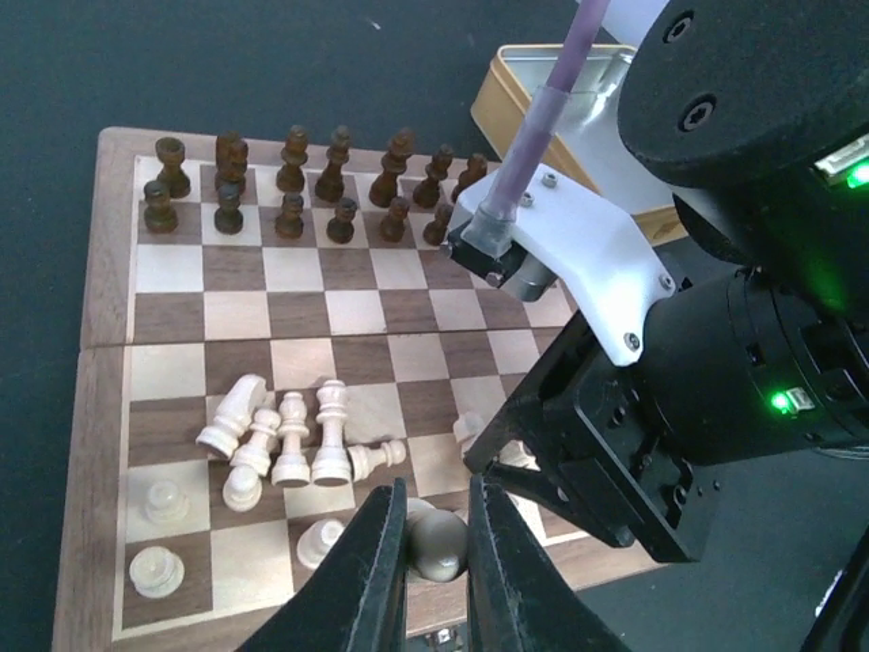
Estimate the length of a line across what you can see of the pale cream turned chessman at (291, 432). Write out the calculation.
Real size ≈ 4.3 cm
Opposite edges: (291, 391), (291, 486)
Size in the image = 486 - 391 = 95 px
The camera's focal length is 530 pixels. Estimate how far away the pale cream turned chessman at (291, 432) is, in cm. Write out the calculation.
Depth = focal length * real size / size in the image = 530 * 4.3 / 95 = 24.0 cm
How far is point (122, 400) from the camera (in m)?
0.23
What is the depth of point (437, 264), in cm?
32.7
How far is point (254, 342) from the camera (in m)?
0.26
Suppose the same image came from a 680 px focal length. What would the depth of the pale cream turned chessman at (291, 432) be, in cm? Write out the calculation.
Depth = focal length * real size / size in the image = 680 * 4.3 / 95 = 30.8 cm
